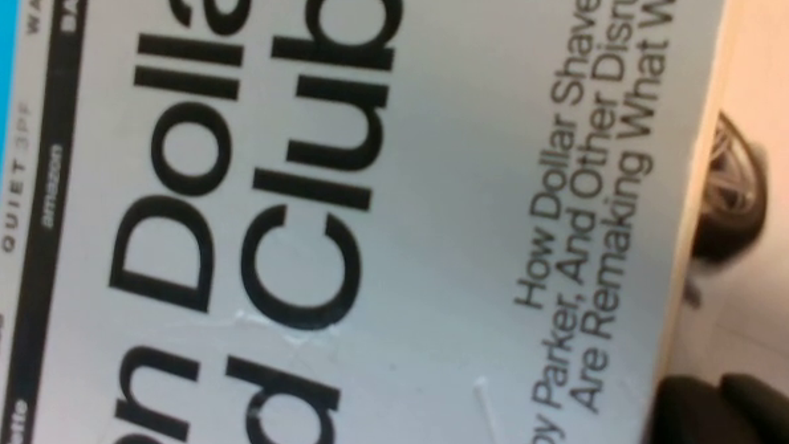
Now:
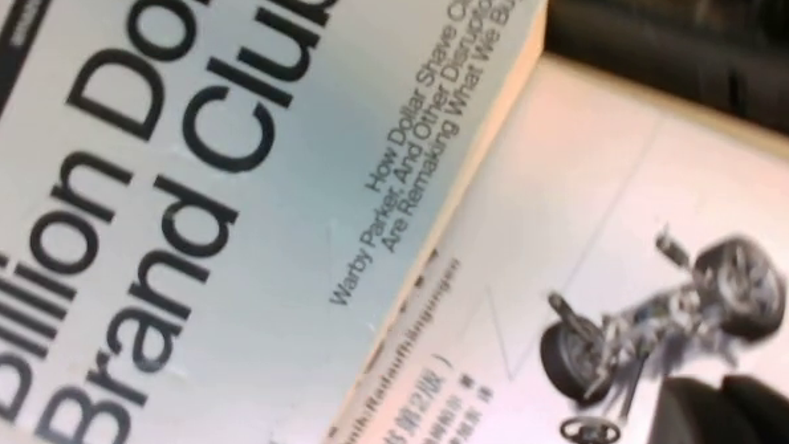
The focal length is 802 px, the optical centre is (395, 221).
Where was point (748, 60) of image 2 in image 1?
out of view
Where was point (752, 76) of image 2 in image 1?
out of view
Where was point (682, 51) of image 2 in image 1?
out of view
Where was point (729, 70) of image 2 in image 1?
out of view
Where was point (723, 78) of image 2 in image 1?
out of view
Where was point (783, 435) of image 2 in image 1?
on the gripper
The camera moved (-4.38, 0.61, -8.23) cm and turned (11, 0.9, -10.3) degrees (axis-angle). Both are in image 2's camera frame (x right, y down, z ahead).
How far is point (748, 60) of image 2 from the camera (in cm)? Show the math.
Same point in image 1: out of view, so can't triangulate
Estimated depth ≈ 18.9 cm
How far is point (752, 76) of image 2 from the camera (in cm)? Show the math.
Same point in image 1: out of view, so can't triangulate
Estimated depth ≈ 19.3 cm
